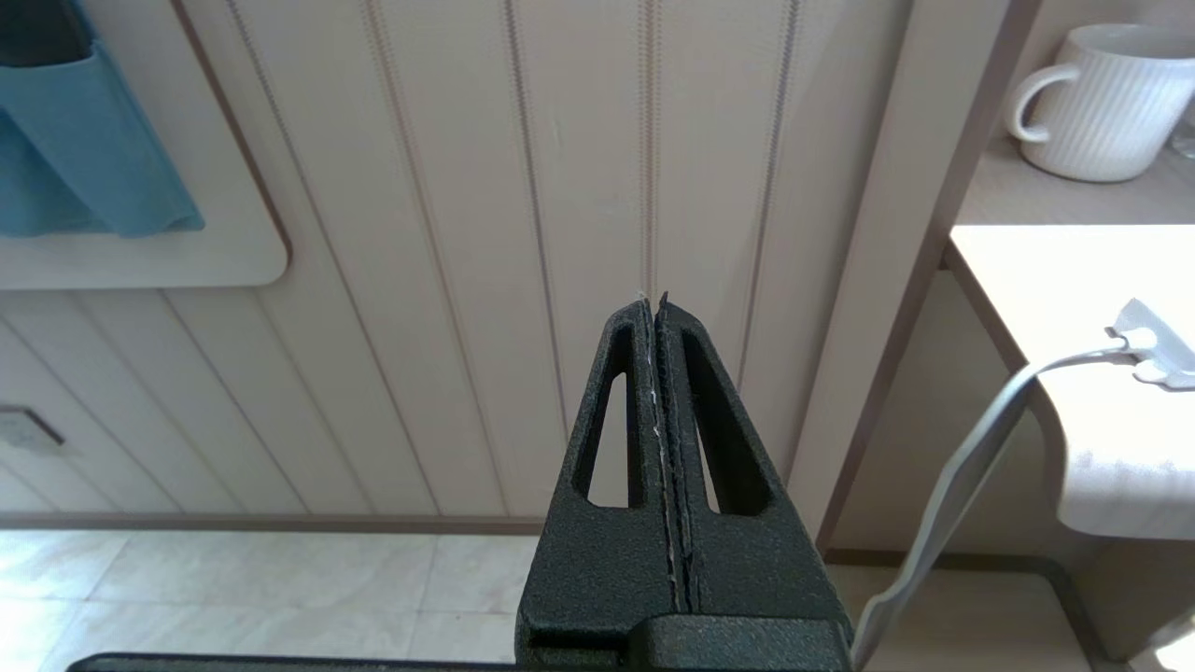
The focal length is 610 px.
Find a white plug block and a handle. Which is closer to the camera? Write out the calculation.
White plug block: at (1151, 314), depth ~ 32.7 cm
Handle: at (1060, 73), depth ~ 44.5 cm
Compare the depths: 32.7 < 44.5
Closer to the camera: white plug block
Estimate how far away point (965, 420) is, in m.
0.781
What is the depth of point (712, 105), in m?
0.555
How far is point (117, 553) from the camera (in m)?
1.091
